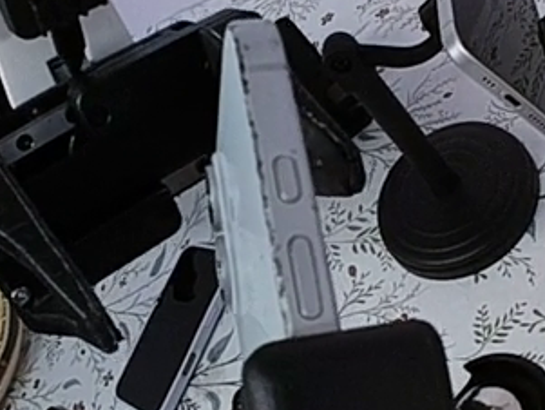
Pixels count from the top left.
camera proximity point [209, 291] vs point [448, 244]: Point [448, 244].
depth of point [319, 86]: 19 in.
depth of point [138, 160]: 9 in.
